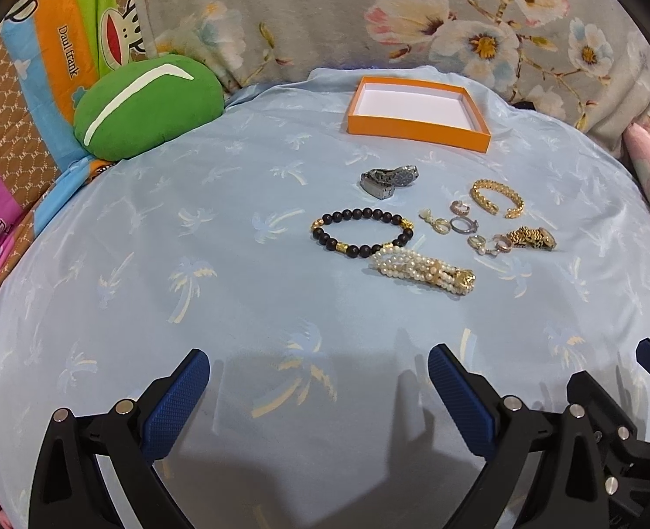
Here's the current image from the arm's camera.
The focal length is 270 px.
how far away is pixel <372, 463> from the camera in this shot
9.5 cm from the camera.
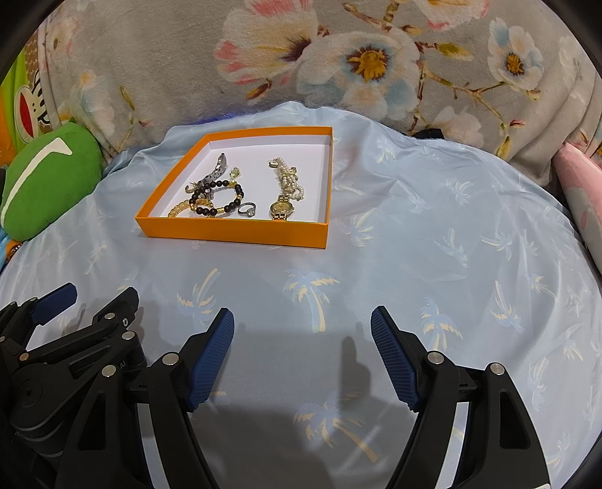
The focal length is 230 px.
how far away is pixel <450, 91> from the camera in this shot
28.8 cm from the camera.
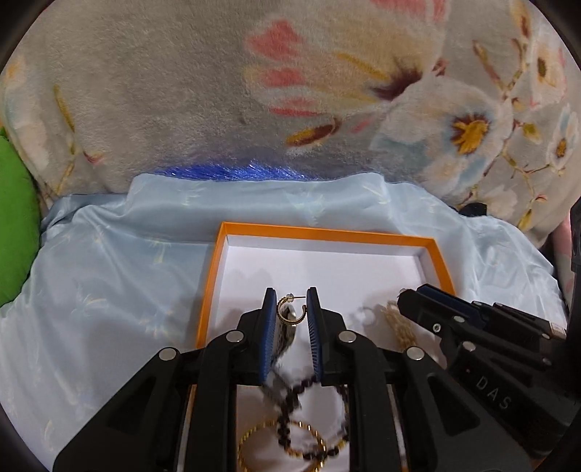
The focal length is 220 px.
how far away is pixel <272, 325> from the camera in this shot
9.8 cm from the camera.
